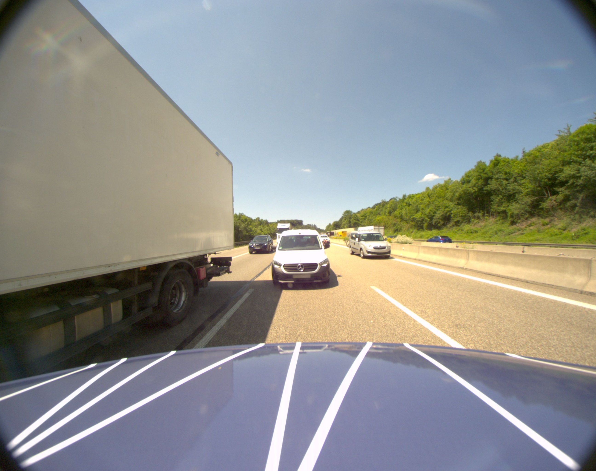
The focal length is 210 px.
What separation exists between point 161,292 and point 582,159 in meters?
47.2

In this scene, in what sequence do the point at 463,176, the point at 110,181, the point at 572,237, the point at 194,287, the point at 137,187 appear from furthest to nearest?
the point at 463,176
the point at 572,237
the point at 194,287
the point at 137,187
the point at 110,181

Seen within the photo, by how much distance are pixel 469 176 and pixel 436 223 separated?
42.0 ft

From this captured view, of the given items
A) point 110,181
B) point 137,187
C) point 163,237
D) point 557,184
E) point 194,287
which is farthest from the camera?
point 557,184

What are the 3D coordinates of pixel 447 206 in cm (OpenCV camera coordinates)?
(3449, -720, 4868)

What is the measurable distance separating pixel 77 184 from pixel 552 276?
972 cm

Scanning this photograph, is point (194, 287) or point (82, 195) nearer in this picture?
point (82, 195)

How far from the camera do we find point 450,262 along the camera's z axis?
934 centimetres

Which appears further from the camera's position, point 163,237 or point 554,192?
point 554,192

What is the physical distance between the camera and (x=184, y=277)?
4.15 meters

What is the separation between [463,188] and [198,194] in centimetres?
5477

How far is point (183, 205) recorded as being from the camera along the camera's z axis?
391 cm

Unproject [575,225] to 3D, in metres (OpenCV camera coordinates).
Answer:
(35.20, -1.55, 26.65)

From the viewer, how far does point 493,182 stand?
39.7 meters

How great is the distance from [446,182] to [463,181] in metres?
9.44

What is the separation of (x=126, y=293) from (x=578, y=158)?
152 ft

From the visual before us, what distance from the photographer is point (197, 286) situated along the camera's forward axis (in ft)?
15.0

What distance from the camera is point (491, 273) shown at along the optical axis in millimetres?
7251

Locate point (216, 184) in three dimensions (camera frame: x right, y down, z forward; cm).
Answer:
(-219, -140, 552)

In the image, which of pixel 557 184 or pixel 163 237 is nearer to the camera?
pixel 163 237

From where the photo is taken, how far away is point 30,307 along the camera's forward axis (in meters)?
1.70

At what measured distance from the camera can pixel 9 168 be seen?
1.60 m

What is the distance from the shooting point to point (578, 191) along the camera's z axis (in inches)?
1088
